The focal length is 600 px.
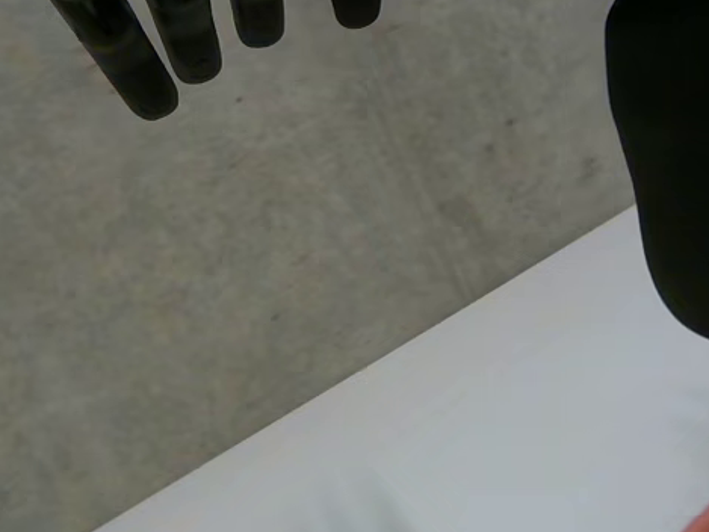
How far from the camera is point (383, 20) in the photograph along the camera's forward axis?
2.079ft

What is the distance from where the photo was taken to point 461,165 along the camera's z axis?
676 mm

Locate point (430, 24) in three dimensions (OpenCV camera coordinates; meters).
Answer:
(0.084, -0.267, 0.648)

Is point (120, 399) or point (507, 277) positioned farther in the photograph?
point (507, 277)

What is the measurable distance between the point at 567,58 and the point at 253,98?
37.9 cm

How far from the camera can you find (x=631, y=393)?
38.3 cm

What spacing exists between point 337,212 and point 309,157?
0.215ft

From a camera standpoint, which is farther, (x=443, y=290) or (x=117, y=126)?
(x=443, y=290)

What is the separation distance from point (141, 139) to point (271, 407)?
30.7 cm

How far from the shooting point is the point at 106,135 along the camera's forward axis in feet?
1.89

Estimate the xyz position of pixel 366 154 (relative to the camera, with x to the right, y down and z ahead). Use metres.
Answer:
(0.014, -0.121, 0.646)

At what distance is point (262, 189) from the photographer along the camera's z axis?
0.62 m

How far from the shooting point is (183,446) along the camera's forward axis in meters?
0.62

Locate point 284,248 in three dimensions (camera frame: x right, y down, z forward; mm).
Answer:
(-73, -19, 633)

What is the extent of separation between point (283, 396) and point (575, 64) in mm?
519

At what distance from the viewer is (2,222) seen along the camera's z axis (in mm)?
562

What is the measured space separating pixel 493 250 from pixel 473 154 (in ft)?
0.38

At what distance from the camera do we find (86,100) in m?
0.57

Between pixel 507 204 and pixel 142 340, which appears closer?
pixel 142 340

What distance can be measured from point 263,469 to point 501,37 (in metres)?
0.53

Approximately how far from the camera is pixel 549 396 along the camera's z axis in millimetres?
429
